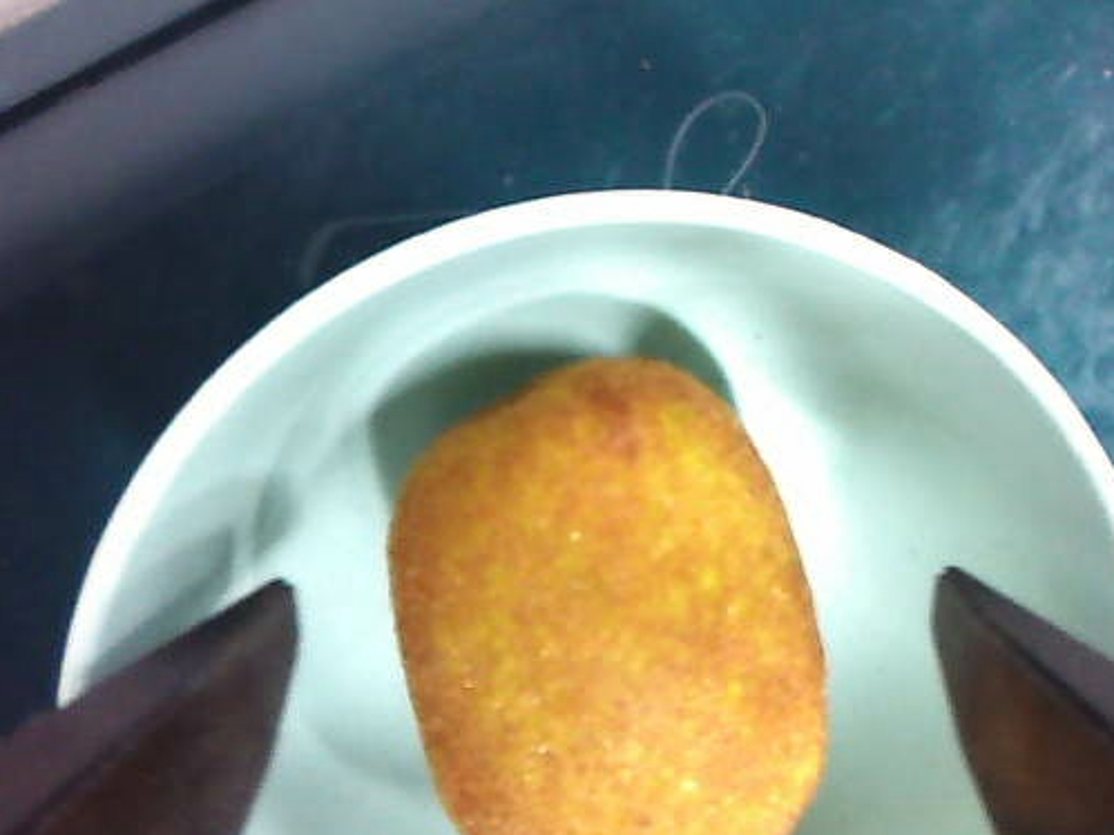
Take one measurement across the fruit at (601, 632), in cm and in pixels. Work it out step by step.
Actual size ≈ 5.3 cm
Opposite edges: (406, 675), (810, 587)
Size in pixels = √((810 − 406)² + (675 − 587)²) = 413 px
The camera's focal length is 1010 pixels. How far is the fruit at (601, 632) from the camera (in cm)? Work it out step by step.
Distance = focal length × actual size / size in pixels = 1010 × 5.3 / 413 = 13.0 cm
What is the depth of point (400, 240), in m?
0.162
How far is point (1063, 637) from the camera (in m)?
0.103
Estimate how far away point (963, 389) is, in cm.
12.5
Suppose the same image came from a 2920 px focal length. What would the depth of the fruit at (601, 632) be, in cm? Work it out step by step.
Distance = focal length × actual size / size in pixels = 2920 × 5.3 / 413 = 37.5 cm
